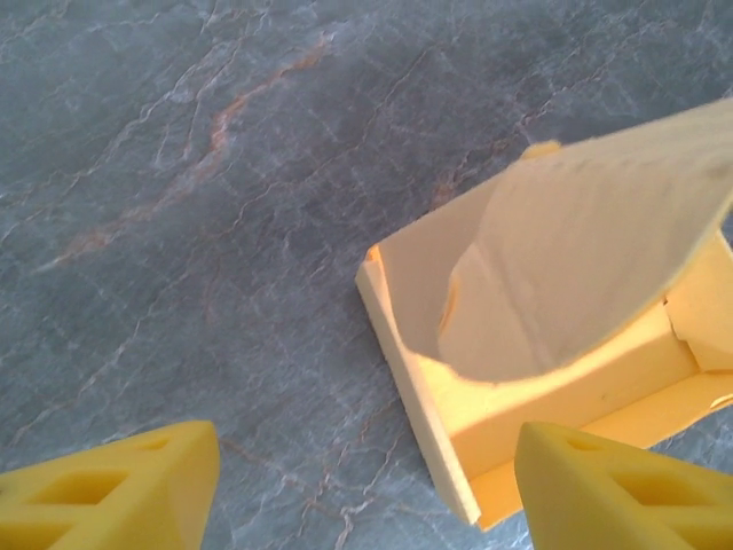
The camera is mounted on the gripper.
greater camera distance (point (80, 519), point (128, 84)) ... Point (128, 84)
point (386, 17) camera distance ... 0.245 m
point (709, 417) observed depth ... 0.221 m
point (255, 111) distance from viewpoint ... 0.222 m
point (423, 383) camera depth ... 0.163 m
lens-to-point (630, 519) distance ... 0.057 m
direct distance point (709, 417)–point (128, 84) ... 0.328 m
